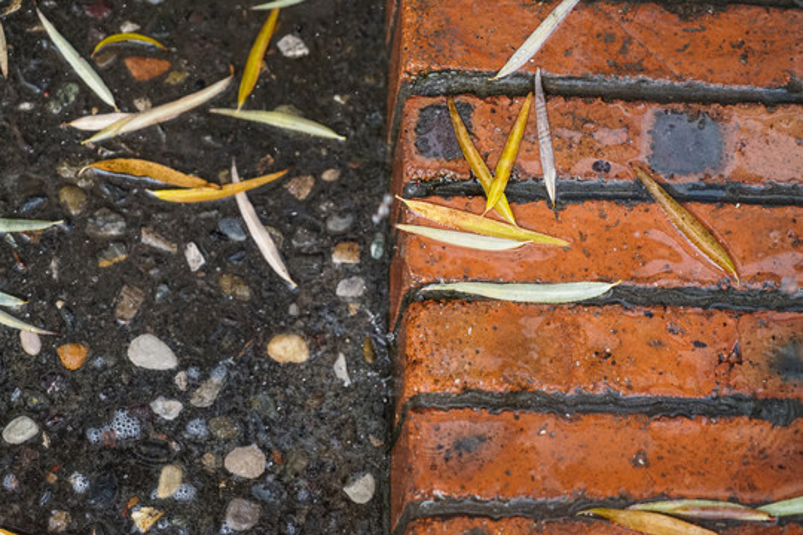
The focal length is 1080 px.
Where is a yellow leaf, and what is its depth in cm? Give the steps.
Pixel: (479, 223)
Endpoints: (397, 198), (567, 245)
Span in the image = √((567 - 397)² + (245 - 198)²) = 176 px
True span ≈ 10.7 cm
Depth = focal length · true span / span in the image = 1080 · 10.7 / 176 = 65.7 cm
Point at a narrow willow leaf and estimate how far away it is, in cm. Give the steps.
Pixel: (527, 290)
Endpoints: (421, 289), (616, 284)
Span in the image = √((616 - 421)² + (289 - 284)²) = 195 px
True span ≈ 11.6 cm
Depth = focal length · true span / span in the image = 1080 · 11.6 / 195 = 64.2 cm
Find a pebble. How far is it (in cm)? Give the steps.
Pixel: (150, 354)
Endpoints: (130, 345), (177, 363)
Span in the image = √((177 - 130)² + (363 - 345)²) = 50 px
True span ≈ 3.4 cm
Depth = focal length · true span / span in the image = 1080 · 3.4 / 50 = 73.4 cm
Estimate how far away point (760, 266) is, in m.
0.654
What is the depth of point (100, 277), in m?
0.734
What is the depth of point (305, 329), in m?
0.733
